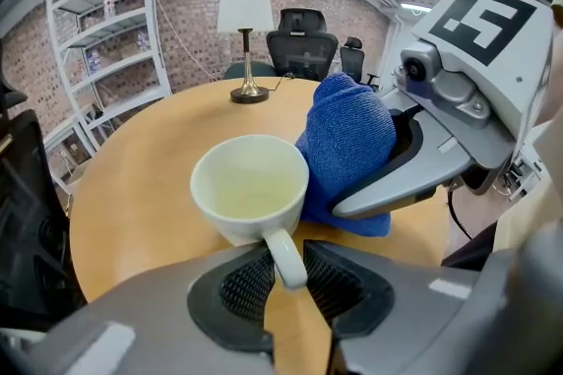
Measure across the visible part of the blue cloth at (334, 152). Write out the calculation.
Actual size ~ 6.5 cm
Opposite edges: (301, 150), (388, 156)
Apparent size = sqrt((388 - 301)**2 + (156 - 150)**2) = 87 px
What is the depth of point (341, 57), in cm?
197.8
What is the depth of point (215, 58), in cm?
161.3
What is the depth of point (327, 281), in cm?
7.1
